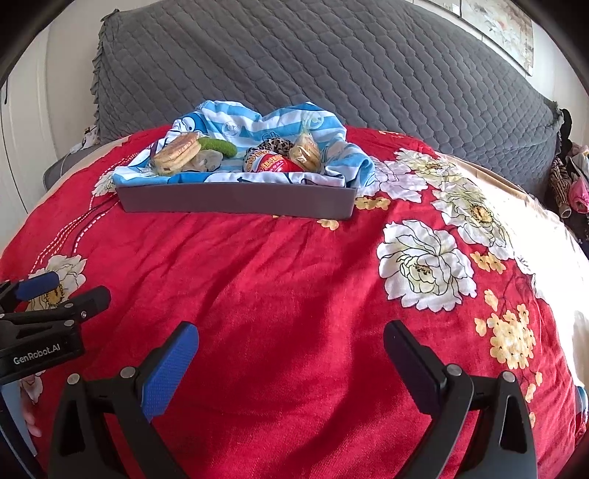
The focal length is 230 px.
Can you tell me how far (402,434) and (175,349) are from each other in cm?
12.6

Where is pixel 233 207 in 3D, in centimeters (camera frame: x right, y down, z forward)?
(-6.3, -5.2, 23.0)

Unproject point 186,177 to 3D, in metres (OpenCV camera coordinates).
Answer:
(-0.113, -0.086, 0.212)

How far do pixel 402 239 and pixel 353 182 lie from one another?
0.235 feet

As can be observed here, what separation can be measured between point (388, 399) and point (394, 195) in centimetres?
22.7

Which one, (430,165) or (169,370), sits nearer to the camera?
(169,370)

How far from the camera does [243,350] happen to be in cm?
12.8

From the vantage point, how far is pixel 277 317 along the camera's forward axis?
5.76 inches

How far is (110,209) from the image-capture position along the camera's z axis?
0.239 metres

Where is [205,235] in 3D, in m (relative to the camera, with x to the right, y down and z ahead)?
(-0.083, -0.020, 0.203)

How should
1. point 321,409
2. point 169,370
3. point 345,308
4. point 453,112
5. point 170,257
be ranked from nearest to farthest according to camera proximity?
point 169,370
point 321,409
point 345,308
point 170,257
point 453,112

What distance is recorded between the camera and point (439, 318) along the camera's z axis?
0.451ft

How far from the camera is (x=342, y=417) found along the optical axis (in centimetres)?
10.0

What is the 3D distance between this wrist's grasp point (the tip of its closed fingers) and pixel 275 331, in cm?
1.8

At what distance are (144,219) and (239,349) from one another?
206 millimetres

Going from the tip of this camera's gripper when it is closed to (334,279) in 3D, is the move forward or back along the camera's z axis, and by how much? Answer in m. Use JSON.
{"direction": "forward", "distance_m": 0.040}

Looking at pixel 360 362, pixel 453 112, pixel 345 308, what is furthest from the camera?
pixel 453 112

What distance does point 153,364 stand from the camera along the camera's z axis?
6.8 cm

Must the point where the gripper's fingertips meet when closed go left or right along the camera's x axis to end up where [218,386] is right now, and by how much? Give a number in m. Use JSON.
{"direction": "left", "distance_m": 0.044}

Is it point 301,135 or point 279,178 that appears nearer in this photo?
point 279,178

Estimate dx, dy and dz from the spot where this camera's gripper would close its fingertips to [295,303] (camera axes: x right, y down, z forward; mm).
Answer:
(0, -5, 26)

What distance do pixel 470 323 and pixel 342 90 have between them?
638 millimetres

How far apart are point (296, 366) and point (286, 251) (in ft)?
0.320

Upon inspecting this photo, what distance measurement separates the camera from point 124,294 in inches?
6.10

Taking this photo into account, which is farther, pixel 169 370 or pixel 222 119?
pixel 222 119

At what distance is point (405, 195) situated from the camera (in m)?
0.253

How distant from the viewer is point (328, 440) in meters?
0.090
